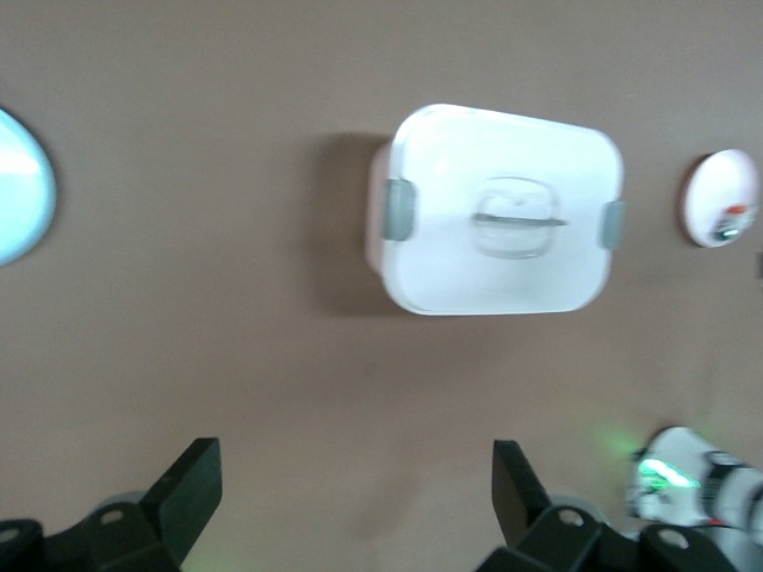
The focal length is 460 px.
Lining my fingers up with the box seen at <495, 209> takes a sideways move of 14.0 centimetres right.
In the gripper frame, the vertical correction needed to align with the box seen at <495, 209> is 12.5 centimetres up.
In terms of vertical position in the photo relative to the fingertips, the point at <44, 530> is further down.
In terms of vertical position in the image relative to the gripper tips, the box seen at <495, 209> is further up.
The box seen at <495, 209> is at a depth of 54.6 centimetres.
